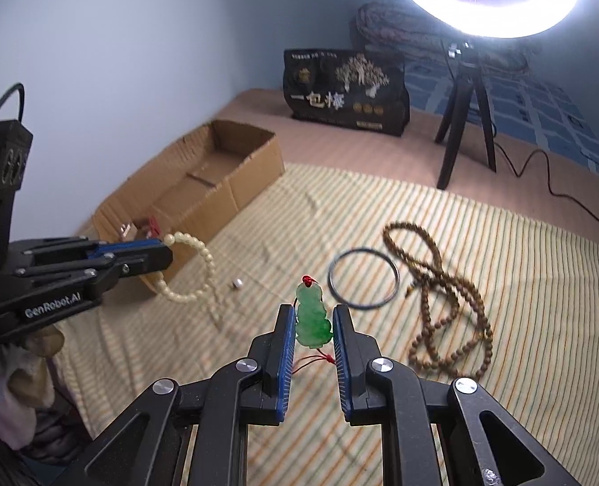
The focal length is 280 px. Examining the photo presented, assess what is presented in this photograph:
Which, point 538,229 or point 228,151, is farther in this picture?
point 228,151

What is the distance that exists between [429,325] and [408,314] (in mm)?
25

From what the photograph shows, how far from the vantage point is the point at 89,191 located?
43.1cm

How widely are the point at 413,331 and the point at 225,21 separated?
2.444 feet

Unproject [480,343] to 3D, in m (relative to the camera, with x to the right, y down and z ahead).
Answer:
(0.158, 0.089, 0.191)

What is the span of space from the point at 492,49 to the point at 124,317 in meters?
1.26

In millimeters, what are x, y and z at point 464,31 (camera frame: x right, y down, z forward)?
(193, -255, 209)

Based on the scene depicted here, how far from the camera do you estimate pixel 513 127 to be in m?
0.45

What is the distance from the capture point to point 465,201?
0.987ft

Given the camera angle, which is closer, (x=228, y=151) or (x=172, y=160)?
(x=172, y=160)

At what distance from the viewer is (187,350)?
24.2 cm

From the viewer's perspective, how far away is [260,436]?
0.593 ft

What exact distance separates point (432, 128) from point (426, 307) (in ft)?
1.22

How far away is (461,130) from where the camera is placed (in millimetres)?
292

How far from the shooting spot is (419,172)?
0.36m

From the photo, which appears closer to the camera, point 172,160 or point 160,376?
point 160,376

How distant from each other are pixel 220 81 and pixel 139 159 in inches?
11.05

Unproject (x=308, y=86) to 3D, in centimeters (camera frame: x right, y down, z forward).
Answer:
(1.3, -29.2, 45.2)

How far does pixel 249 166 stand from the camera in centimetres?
32.0

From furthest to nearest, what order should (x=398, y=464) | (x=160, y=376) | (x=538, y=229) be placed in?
(x=538, y=229), (x=160, y=376), (x=398, y=464)

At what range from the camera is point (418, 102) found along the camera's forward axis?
0.54 m

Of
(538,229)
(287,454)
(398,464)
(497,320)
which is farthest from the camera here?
(538,229)

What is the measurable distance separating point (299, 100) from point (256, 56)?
31.2cm
